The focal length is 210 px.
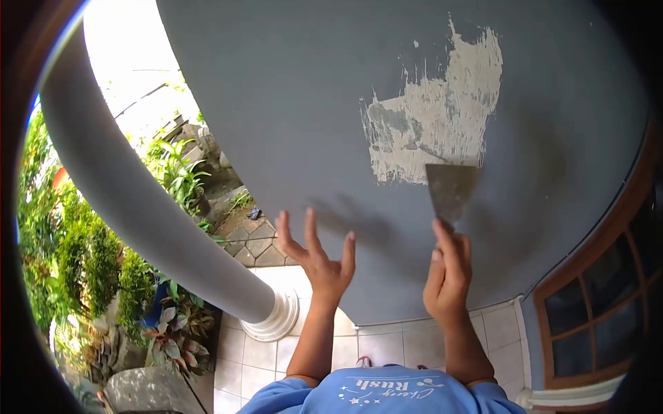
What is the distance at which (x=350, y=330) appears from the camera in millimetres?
1258

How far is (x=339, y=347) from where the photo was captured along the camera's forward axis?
3.929 ft

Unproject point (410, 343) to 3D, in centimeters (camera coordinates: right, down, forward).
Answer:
(44.3, 84.6, 112.0)

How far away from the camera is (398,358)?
1.058 meters

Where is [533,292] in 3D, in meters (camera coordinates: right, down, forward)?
(1.191, 0.503, 0.829)

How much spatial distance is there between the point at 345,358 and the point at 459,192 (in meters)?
1.321

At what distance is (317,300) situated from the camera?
1.072 ft

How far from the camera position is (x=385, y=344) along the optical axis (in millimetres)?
1156

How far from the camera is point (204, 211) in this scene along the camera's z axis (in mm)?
2102

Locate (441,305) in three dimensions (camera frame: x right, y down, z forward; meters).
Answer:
(0.131, 0.123, 0.236)

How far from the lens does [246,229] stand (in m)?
1.974

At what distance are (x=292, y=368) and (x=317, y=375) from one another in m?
0.054

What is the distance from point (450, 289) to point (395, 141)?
0.660ft

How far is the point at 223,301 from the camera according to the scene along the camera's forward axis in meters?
1.032

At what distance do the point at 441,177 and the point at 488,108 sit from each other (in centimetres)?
12.0

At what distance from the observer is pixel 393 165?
0.945 feet
